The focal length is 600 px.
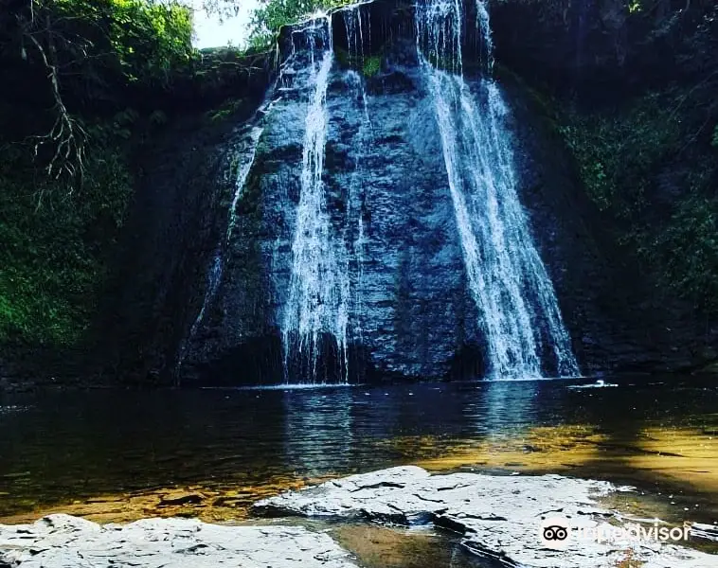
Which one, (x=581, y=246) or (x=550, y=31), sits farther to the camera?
(x=550, y=31)

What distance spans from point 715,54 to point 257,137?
13456 mm

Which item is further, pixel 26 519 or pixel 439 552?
pixel 26 519

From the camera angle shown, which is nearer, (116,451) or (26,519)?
(26,519)

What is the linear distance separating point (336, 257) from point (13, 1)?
11.3 m

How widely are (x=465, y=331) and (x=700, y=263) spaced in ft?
21.7

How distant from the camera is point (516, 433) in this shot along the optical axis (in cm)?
562

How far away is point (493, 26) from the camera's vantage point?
17.8 meters

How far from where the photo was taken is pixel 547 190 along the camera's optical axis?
1576 centimetres

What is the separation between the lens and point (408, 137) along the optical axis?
1617 cm

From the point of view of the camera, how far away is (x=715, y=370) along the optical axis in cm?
1250

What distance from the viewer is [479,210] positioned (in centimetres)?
1534

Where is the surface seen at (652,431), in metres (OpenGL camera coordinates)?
(2.69, -1.35, -5.47)

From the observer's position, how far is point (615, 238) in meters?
16.5

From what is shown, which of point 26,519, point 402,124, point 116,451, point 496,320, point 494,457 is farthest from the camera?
point 402,124

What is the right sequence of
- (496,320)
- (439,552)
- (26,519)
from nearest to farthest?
(439,552) < (26,519) < (496,320)

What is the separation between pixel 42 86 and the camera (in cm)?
1847

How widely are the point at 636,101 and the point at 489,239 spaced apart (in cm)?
824

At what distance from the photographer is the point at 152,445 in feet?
19.8

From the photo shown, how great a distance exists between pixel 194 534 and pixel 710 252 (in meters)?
15.6

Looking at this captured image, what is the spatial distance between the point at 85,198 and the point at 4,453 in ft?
47.7

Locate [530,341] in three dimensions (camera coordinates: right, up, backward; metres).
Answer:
(3.82, -1.27, -13.27)

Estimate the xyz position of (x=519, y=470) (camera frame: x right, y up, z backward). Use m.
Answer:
(1.07, -1.24, -3.98)
